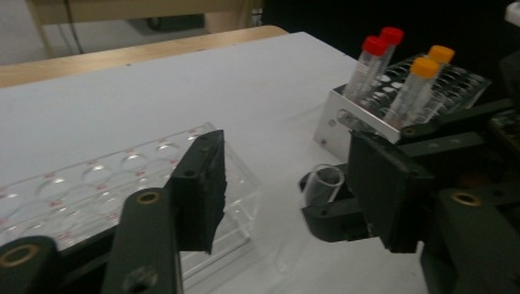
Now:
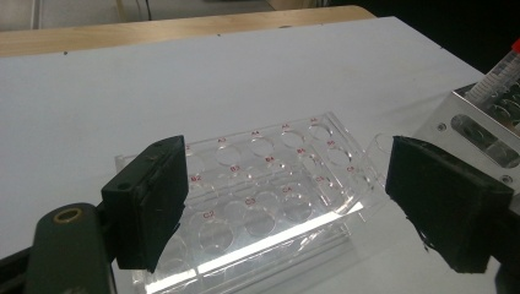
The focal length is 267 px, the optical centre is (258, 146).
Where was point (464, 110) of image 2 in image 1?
[343, 105]
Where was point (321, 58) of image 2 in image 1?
[232, 75]
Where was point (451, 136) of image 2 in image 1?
[341, 129]
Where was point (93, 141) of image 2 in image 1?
out of view
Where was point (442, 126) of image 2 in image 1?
[331, 122]
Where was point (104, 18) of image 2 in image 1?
[34, 60]
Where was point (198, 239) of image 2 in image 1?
hidden
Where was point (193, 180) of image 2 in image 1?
[54, 205]
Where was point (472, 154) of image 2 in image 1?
hidden
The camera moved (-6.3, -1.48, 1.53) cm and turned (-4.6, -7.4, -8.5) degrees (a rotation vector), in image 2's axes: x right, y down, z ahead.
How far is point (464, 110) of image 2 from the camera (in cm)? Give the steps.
Same point in image 1: (343, 105)
Lens distortion: small
Without the rotation = (343, 105) rotated by (4.6, 7.4, 8.5) degrees = (392, 97)
Shift in x = 392 - 464 = -72 px
Pixels from centre = 392 - 258 = 134 px
Depth = (focal length * move right - pixels from centre * move ahead) / shift = (267 * (-6.3) - 134 * 1.53) / (-72) = (-1682.1 - 205.02) / (-72) = -1887.12 / (-72) = 26.2 cm
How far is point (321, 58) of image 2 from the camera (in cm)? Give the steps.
Same point in image 1: (232, 75)
Lens distortion: small
Without the rotation = (232, 75) rotated by (4.6, 7.4, 8.5) degrees = (279, 51)
Shift in x = 279 - 321 = -42 px
Pixels from centre = 279 - 258 = 21 px
Depth = (focal length * move right - pixels from centre * move ahead) / shift = (267 * (-6.3) - 21 * 1.53) / (-42) = (-1682.1 - 32.13) / (-42) = -1714.23 / (-42) = 40.8 cm
